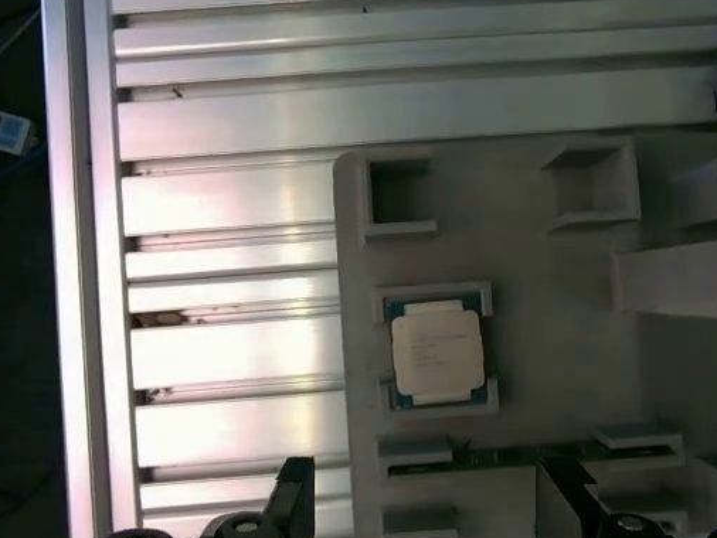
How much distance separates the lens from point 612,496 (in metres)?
0.279

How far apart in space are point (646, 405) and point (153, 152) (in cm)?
28.8

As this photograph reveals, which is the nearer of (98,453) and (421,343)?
(421,343)

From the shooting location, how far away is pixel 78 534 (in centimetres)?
28.8

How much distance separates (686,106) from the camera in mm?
288

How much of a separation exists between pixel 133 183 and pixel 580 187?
231 mm

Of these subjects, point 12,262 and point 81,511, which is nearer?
point 81,511

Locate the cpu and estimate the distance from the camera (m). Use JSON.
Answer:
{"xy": [437, 353], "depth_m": 0.269}

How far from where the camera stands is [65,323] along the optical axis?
0.968 feet

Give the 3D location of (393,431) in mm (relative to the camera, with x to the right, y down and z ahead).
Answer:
(18, 81, 282)

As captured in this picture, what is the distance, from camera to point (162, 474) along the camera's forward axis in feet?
0.970

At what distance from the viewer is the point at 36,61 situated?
113.0cm

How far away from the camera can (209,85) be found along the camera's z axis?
0.984 feet

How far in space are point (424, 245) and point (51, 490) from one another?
3.690 feet

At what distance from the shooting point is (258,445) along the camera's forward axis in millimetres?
292

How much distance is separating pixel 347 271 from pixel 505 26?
15.6cm

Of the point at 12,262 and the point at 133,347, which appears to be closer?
the point at 133,347

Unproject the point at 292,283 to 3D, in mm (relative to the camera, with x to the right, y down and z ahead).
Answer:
(-34, 8, 294)
